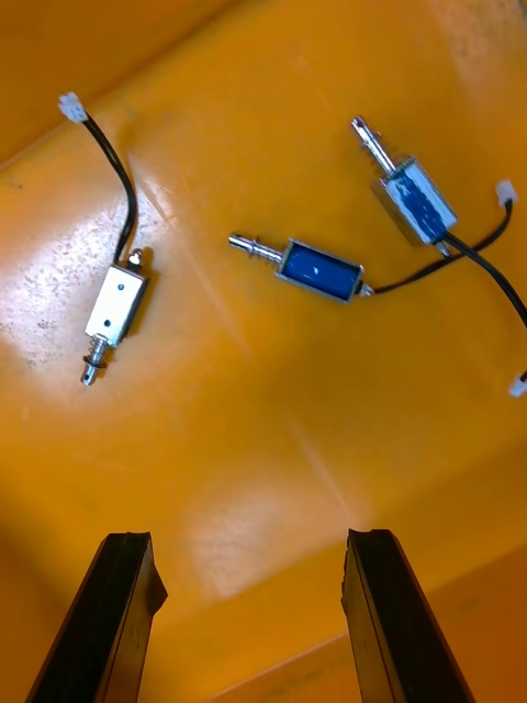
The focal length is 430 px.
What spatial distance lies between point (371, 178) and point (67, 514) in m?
0.200

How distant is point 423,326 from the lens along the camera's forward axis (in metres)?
0.182

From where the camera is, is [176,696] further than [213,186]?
Yes

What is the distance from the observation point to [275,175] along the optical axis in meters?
0.167

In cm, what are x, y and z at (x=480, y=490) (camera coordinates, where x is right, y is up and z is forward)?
(10.7, -7.1, 20.2)

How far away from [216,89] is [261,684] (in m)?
0.281

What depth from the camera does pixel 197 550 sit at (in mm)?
207

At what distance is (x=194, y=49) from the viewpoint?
0.157 meters

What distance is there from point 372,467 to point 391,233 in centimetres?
10.4

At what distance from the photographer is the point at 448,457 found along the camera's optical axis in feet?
0.647

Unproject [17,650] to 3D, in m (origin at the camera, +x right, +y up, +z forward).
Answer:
(-0.105, -0.138, 0.189)

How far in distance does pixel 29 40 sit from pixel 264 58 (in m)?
0.081

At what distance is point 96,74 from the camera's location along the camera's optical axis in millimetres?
145

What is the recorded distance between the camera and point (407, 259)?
0.175m

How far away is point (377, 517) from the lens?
204 mm

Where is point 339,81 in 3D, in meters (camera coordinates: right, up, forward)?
(0.032, 0.097, 0.160)

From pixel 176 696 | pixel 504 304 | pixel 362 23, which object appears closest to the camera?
pixel 362 23

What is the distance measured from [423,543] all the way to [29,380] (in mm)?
198

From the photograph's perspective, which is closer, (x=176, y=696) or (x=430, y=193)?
(x=430, y=193)

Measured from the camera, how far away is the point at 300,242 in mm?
173

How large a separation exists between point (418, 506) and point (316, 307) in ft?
0.358

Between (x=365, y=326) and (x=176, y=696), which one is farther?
(x=176, y=696)

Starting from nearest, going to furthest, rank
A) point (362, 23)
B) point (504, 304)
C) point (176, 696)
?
point (362, 23) < point (504, 304) < point (176, 696)
